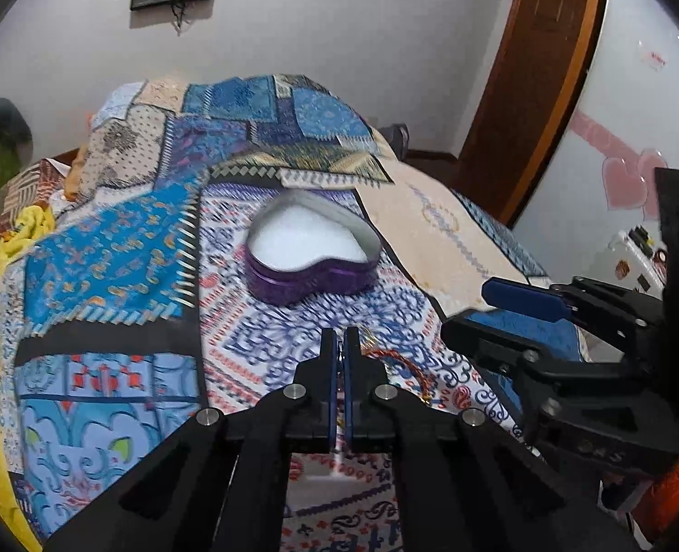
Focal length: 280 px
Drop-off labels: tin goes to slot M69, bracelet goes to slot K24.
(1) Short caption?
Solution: Robot gripper over a patchwork-covered bed
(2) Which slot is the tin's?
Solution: The tin goes to slot M69.
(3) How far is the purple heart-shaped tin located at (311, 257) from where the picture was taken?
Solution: About 0.193 meters.
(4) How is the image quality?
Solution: The photo is somewhat soft and grainy, with fairly even indoor lighting.
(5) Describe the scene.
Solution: A black gripper reaches over a surface covered with a colorful patchwork cloth, where a heart-shaped tin with a white interior sits. Another black mechanical part is on the right. Behind are pale walls, a brown wooden door and pink heart decorations.
